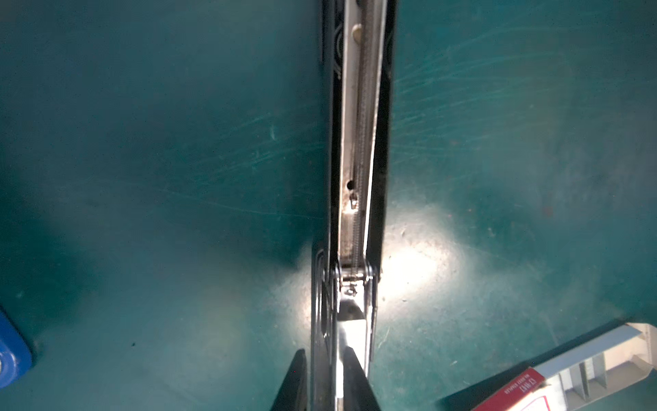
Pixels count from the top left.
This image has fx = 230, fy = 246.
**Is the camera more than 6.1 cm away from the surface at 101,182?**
yes

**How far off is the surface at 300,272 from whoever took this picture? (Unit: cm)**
13 cm

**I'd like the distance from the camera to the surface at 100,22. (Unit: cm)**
9 cm

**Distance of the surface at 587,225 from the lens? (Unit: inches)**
5 in

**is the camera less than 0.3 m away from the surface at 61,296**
yes

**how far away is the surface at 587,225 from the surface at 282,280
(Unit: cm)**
17 cm

